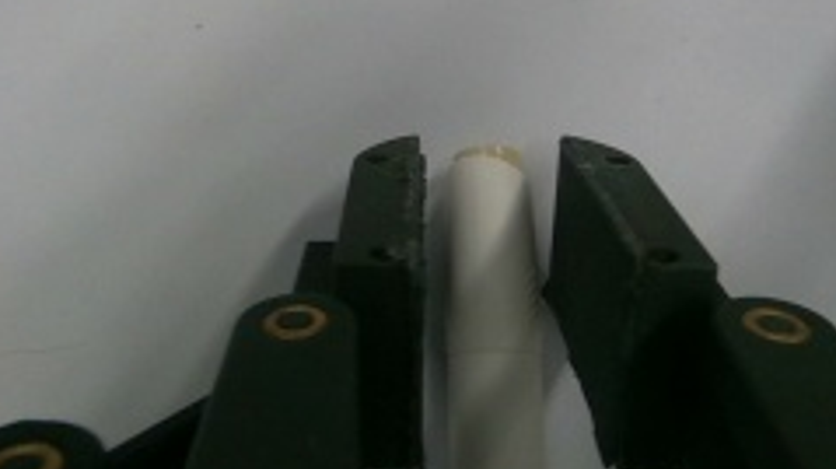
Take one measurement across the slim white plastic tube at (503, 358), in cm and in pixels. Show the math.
Real size: about 1.1 cm
Endpoints: (450, 360), (541, 357)
Apparent size = sqrt((541 - 450)^2 + (360 - 357)^2) = 91 px
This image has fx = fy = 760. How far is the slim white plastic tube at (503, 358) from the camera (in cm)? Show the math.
Distance from the camera = focal length * real size / apparent size = 760 * 1.1 / 91 = 9.2 cm
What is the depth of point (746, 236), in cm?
11.6
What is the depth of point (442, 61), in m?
0.125
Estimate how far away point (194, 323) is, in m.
0.110
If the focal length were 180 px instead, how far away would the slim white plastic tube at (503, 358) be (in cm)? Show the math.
Distance from the camera = focal length * real size / apparent size = 180 * 1.1 / 91 = 2.2 cm
